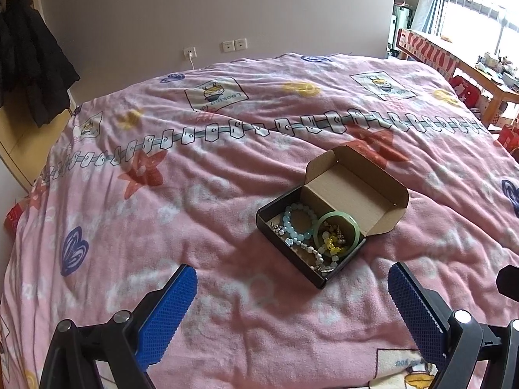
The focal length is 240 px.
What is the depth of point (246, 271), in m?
0.355
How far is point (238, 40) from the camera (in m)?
1.395
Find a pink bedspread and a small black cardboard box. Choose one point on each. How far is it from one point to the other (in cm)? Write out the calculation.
Pink bedspread: at (160, 175), depth: about 46.2 cm
Small black cardboard box: at (342, 180), depth: about 43.0 cm
Offset in the image plane: about 38.2 cm
Depth offset = 46.2 - 43.0 = 3.2 cm
Total distance = sqrt(offset in the image plane^2 + depth offset^2) = sqrt(38.2^2 + 3.2^2) = 38.3 cm
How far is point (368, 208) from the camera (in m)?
0.396
